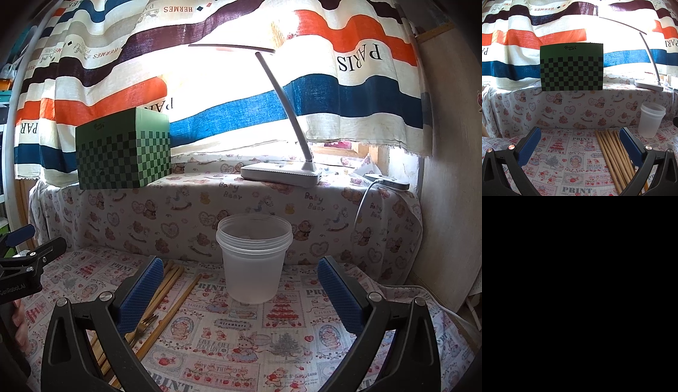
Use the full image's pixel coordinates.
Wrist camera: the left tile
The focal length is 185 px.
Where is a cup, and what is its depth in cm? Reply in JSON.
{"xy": [254, 259], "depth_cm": 19.9}
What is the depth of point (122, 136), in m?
0.24
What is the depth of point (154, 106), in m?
0.38
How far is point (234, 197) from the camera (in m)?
0.28
